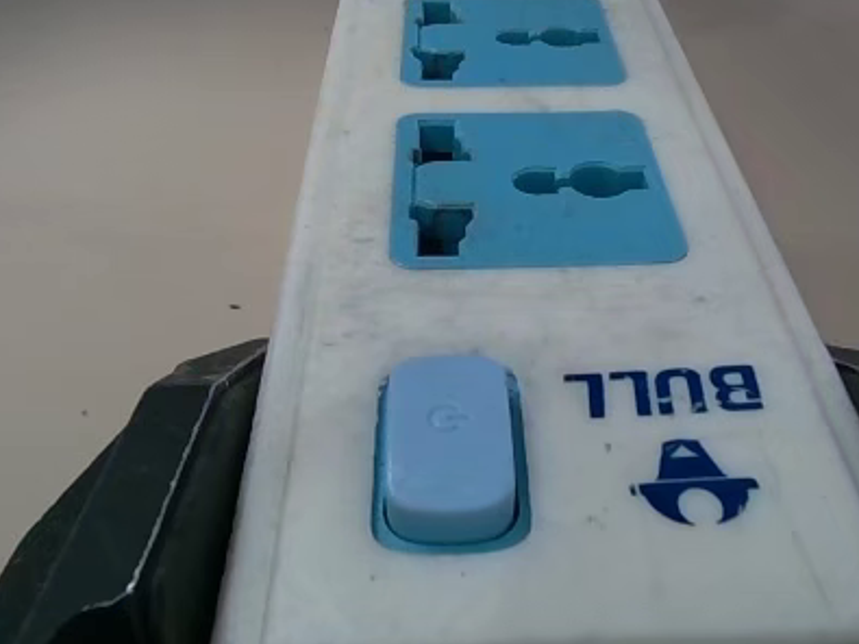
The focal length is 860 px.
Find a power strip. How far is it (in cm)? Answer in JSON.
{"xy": [568, 492], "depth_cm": 6.8}
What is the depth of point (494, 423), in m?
0.068
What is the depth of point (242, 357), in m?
0.083
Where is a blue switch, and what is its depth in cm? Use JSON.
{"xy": [451, 473], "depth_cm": 6.5}
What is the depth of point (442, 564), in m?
0.064
